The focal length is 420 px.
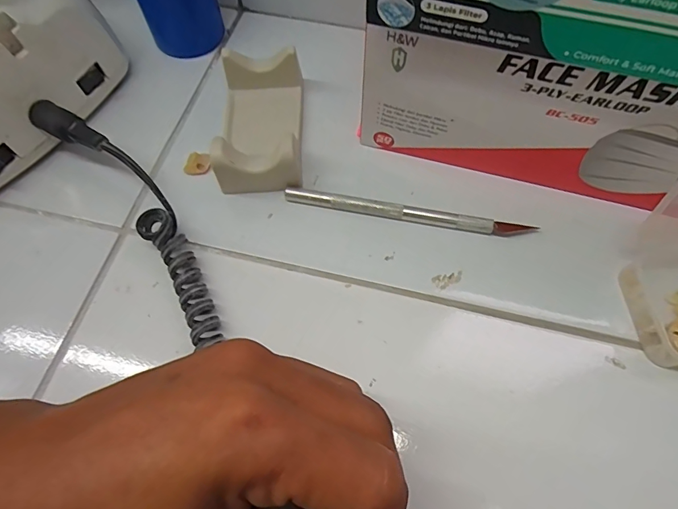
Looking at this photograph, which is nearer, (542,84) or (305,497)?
(305,497)

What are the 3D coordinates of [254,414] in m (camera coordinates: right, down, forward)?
(-0.023, 0.044, 0.116)

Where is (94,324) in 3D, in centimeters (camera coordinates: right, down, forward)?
(-12.4, 3.6, 21.4)

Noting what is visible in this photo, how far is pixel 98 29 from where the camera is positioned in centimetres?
25.1

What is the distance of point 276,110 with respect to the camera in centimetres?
26.3

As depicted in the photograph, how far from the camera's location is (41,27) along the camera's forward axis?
22.1cm

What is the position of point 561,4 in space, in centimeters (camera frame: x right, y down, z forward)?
(7.7, -8.7, 14.7)

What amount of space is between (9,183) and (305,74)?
7.43 inches

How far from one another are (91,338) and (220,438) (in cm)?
13.7

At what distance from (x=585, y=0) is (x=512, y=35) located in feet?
0.085

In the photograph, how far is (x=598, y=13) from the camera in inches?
5.77

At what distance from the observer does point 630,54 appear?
15.6cm

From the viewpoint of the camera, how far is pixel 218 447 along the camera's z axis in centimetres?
11.2

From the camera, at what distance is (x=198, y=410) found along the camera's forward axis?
117 millimetres

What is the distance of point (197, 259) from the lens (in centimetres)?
22.4

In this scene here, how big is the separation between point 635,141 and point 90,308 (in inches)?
10.99

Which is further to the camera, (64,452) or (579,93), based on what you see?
(579,93)

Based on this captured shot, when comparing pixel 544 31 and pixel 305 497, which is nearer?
pixel 305 497

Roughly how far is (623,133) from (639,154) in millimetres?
15

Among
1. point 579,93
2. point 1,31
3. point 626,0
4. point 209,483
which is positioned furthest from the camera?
point 1,31

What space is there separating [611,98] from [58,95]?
28.2 centimetres

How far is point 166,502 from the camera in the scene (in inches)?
4.36

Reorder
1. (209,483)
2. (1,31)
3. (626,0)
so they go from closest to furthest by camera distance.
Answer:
(209,483)
(626,0)
(1,31)
